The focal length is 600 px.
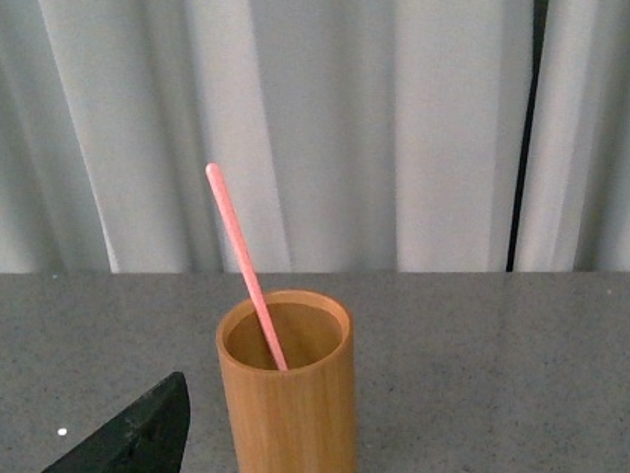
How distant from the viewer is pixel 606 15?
49.5cm

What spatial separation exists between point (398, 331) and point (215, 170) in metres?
0.259

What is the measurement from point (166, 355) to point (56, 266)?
26.6cm

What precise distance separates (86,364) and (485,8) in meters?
0.464

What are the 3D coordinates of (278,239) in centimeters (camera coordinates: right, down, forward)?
(-3.7, 0.4, 64.1)

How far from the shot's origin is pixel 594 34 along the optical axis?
497mm

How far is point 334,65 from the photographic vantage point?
22.10 inches

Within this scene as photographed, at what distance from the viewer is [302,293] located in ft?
1.283

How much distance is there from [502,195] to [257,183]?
0.247 meters

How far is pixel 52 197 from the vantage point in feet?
2.329

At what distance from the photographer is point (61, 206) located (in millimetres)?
715

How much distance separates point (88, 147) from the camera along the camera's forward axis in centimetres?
60.4

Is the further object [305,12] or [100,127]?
[100,127]

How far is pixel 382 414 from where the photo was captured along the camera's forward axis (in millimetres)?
464

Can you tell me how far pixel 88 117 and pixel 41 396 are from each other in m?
0.255

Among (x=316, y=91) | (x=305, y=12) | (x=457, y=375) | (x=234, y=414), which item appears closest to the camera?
(x=234, y=414)

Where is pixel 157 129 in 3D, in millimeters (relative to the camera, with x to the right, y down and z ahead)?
(-153, -105, 612)

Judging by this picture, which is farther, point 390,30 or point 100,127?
point 100,127

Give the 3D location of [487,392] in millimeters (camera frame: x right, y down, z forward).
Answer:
(140, 127, 476)

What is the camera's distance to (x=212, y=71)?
22.34 inches

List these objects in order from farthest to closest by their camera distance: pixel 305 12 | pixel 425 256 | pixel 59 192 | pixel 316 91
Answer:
pixel 59 192 > pixel 425 256 > pixel 316 91 > pixel 305 12

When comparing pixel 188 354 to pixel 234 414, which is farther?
pixel 188 354

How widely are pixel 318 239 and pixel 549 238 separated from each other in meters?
0.243
